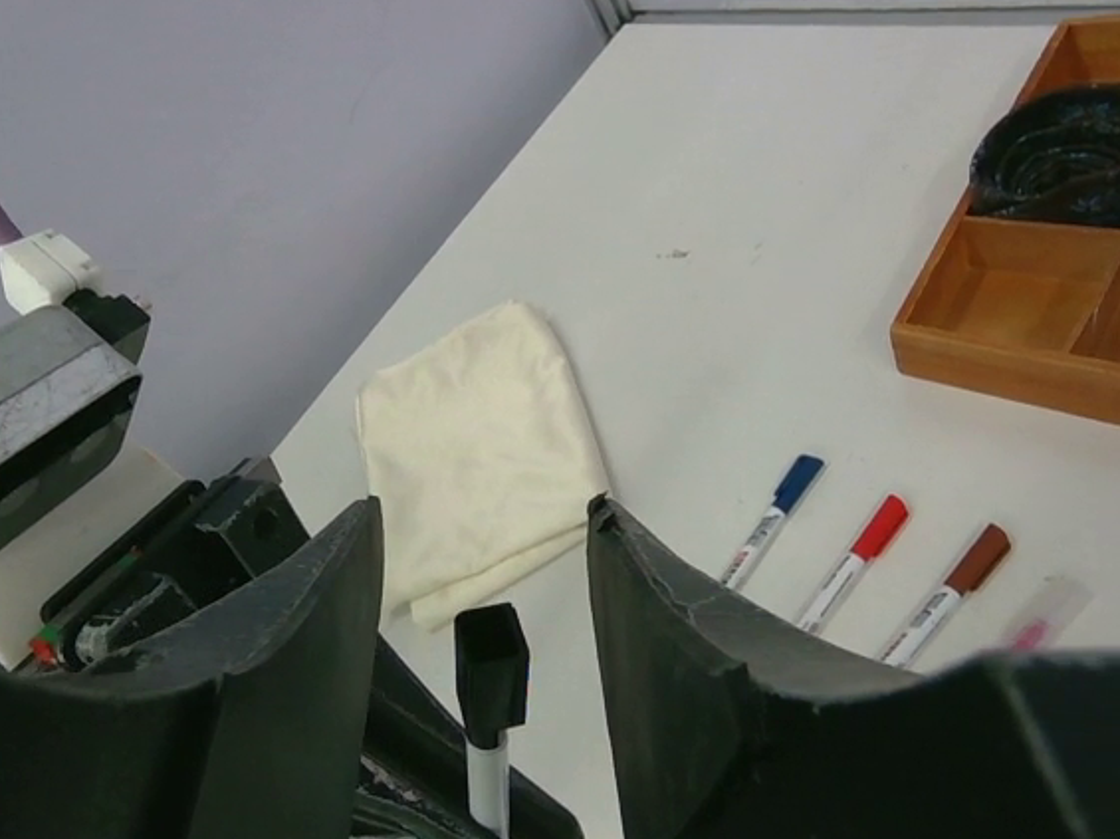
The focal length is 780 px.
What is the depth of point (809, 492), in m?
0.469
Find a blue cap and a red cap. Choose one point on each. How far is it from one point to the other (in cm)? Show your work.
Blue cap: pixel (807, 467), depth ~ 47.0 cm
Red cap: pixel (875, 538), depth ~ 42.7 cm
Offset in the image plane ~ 4.3 cm
Depth offset = 47.0 - 42.7 = 4.3 cm
Distance = sqrt(offset in the image plane**2 + depth offset**2) = sqrt(4.3**2 + 4.3**2) = 6.1 cm
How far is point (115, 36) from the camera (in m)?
0.603
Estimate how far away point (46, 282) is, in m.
0.165
